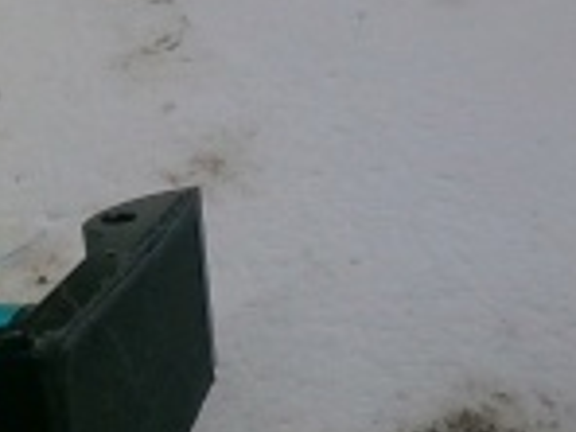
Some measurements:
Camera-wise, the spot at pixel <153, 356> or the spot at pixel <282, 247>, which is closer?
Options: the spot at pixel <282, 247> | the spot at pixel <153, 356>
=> the spot at pixel <153, 356>
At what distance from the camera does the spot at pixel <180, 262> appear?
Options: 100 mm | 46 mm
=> 100 mm
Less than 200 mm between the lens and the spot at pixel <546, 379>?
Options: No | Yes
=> Yes
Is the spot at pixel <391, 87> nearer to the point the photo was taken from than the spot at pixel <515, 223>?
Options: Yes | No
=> No
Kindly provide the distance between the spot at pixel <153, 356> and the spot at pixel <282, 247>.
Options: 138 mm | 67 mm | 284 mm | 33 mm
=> 67 mm
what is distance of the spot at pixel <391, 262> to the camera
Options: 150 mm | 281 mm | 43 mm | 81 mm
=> 150 mm
